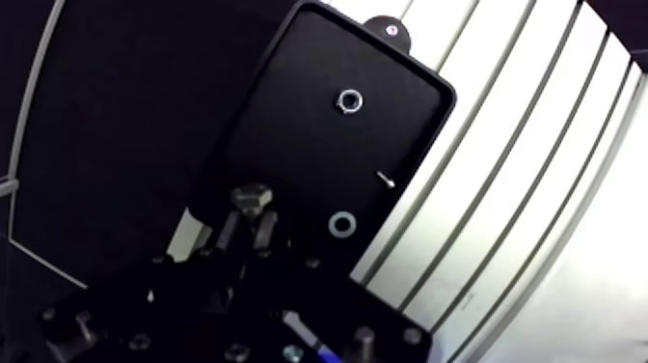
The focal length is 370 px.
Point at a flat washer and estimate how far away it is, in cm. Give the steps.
Pixel: (342, 224)
Edge pixels: (328, 225), (356, 225)
Size in pixels = 356 - 328 = 28 px
Real size ~ 2.4 cm
Depth = focal length * real size / size in pixels = 370 * 2.4 / 28 = 31.7 cm
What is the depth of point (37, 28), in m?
1.03
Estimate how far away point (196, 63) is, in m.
1.18
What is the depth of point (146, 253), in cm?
135.7
